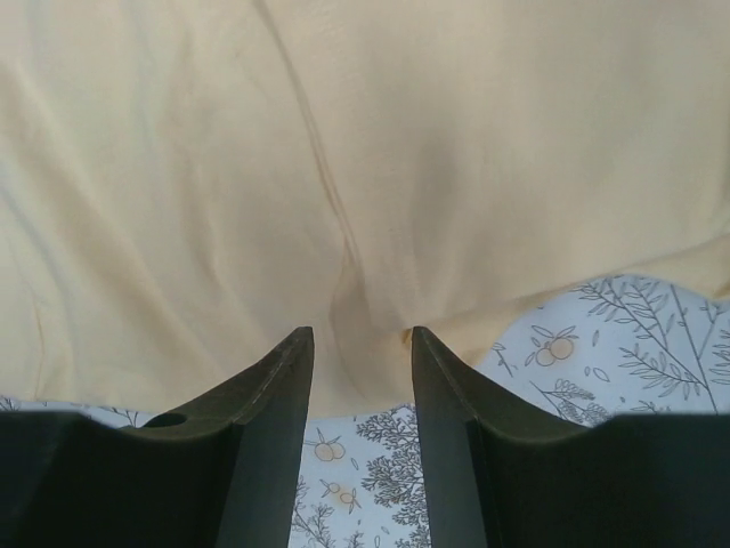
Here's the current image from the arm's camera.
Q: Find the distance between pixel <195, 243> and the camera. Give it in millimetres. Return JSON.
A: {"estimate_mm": 187}
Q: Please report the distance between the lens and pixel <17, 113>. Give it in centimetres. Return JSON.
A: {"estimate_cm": 17.5}
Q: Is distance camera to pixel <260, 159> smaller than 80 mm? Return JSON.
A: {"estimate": false}
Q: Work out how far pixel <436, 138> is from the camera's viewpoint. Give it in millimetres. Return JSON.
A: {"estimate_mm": 163}
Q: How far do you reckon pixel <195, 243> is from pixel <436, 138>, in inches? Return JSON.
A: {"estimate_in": 4.2}
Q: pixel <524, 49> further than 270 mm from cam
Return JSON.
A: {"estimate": false}
